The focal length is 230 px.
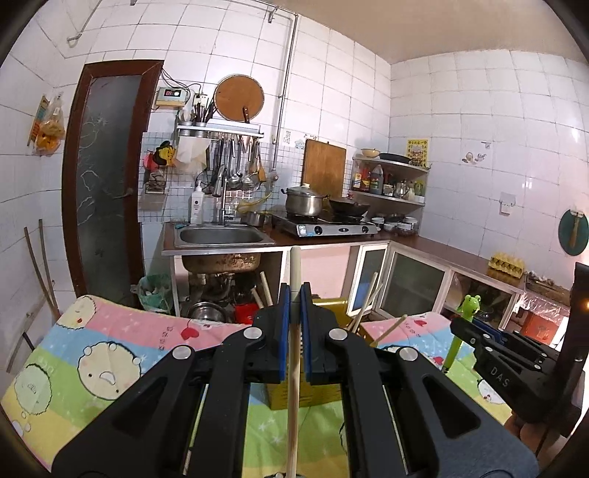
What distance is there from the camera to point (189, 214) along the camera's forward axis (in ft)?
4.654

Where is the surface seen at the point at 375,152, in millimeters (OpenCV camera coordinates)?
(736, -749, 1892)

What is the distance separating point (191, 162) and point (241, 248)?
64.8 centimetres

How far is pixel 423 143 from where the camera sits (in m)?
1.869

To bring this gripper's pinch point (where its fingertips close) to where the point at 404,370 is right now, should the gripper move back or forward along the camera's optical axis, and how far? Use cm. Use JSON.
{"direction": "back", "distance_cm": 7.3}

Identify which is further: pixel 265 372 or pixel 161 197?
pixel 161 197

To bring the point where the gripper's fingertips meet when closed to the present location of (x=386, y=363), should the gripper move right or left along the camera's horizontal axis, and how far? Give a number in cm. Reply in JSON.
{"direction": "right", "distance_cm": 3.3}

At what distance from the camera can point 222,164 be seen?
1385mm

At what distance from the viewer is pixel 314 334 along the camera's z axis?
81 mm

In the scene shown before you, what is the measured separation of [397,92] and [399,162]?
40.16 inches

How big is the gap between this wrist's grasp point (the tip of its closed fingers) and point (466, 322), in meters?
0.174

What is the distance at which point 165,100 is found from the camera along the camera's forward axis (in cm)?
110.0

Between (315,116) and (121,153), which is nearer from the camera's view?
(121,153)

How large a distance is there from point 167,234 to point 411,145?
2280 mm

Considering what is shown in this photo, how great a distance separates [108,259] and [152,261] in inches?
13.91

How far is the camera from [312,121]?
1721 mm

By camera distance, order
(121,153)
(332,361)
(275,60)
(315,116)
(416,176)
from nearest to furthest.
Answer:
(332,361) < (121,153) < (275,60) < (315,116) < (416,176)

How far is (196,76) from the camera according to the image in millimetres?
1173

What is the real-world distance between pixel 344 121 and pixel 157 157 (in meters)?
1.599

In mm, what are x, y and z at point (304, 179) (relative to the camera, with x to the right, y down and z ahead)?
(84, -435, 1796)

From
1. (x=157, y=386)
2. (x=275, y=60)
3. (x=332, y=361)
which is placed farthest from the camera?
(x=275, y=60)

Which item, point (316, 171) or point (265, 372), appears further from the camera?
point (316, 171)

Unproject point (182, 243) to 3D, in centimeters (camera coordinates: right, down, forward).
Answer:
(-53.0, 4.7, 98.1)

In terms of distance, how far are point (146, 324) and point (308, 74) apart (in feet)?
6.554

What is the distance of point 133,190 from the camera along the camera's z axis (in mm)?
1199

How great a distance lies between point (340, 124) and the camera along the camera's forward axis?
1.869m

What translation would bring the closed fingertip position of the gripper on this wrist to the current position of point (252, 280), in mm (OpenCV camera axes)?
(-284, 280, 1378)
